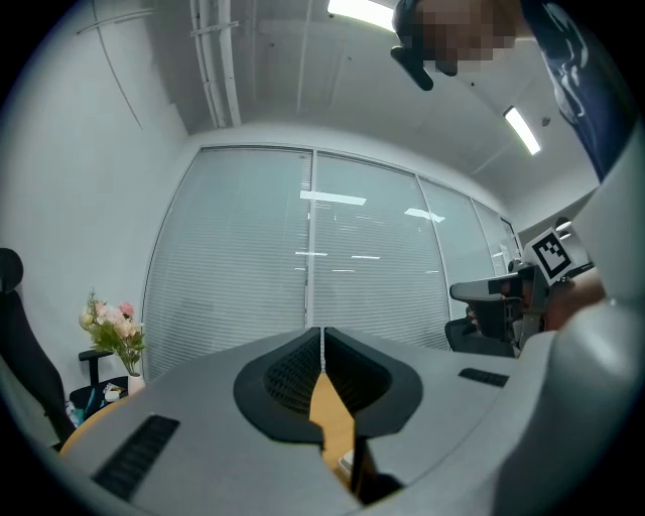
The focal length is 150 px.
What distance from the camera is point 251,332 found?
2.431 feet

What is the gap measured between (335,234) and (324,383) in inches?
33.35

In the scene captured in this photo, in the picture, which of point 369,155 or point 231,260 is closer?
point 231,260

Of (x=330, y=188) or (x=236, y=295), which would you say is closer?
(x=236, y=295)

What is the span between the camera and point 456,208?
1.402 m

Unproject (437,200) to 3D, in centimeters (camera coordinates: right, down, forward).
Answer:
(125.2, -60.5, 135.8)

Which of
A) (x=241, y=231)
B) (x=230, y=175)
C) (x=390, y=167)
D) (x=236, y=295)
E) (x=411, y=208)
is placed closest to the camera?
(x=236, y=295)

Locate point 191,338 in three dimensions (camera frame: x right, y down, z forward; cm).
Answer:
(-75.1, 47.6, 65.7)

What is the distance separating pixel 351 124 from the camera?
152.7 cm

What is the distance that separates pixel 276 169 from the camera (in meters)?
1.110

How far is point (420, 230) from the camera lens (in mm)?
1160

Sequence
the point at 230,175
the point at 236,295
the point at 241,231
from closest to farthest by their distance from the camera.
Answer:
the point at 236,295 → the point at 241,231 → the point at 230,175

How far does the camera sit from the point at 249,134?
119.1cm

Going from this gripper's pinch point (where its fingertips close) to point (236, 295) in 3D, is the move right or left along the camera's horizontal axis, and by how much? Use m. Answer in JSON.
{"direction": "left", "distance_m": 0.496}

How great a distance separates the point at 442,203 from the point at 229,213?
203.1 centimetres

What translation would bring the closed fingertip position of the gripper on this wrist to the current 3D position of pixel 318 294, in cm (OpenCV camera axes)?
(-2.5, 17.4, 76.1)

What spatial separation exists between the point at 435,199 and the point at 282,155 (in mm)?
1600

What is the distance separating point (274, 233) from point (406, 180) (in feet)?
4.521

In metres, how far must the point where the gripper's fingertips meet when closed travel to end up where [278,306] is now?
0.780

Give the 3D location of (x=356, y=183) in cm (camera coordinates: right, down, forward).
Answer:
(28.8, -60.6, 119.2)

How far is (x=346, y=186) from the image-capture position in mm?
1161

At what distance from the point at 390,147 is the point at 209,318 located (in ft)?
7.689

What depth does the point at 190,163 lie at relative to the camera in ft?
3.245

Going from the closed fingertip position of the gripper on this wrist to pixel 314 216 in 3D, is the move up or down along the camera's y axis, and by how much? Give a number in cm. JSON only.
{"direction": "up", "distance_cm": 32.7}

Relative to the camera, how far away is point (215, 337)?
69.1 cm

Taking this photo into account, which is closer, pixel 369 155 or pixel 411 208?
pixel 411 208

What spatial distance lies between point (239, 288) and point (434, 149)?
3151mm
